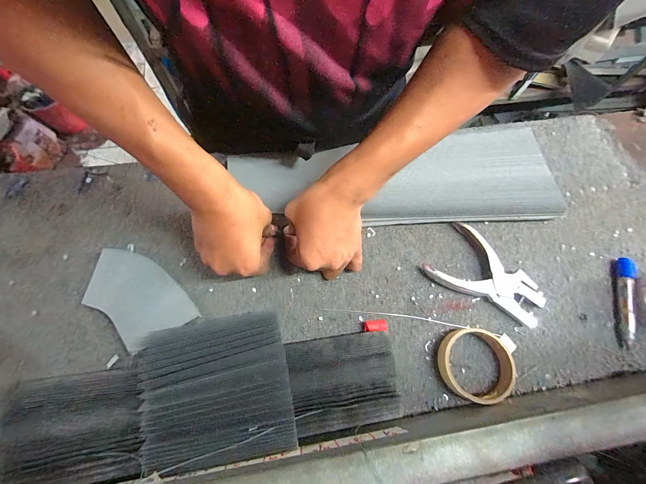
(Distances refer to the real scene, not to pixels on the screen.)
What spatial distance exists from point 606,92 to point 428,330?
151.7cm

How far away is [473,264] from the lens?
406mm

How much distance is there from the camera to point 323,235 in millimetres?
316

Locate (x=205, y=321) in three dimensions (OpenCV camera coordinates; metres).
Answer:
(-0.154, 0.103, 0.368)

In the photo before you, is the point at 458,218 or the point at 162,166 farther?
the point at 458,218

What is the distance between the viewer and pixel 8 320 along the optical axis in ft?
1.192

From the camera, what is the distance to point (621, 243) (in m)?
0.420

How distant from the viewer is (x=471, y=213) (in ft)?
1.328

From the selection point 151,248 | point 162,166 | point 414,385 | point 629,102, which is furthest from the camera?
point 629,102

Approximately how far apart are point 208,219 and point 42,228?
0.305 m

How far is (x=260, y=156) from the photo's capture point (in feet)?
1.425

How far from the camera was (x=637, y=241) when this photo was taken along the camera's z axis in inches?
17.04

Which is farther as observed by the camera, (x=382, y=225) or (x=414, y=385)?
(x=382, y=225)

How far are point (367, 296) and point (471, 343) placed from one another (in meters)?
0.148

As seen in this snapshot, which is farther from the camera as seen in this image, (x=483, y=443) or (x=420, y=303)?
(x=420, y=303)

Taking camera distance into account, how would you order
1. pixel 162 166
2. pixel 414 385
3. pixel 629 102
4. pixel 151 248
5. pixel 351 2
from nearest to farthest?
pixel 351 2, pixel 162 166, pixel 414 385, pixel 151 248, pixel 629 102

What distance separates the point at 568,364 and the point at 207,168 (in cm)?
49.3

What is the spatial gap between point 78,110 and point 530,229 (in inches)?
21.91

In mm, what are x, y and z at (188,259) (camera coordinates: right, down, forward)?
(-190, 25, 399)

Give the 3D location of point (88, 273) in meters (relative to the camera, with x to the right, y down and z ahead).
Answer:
(-0.322, 0.043, 0.388)

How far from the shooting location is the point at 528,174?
43.9cm

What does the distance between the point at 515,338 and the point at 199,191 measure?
1.406ft

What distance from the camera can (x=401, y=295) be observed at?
1.286 feet
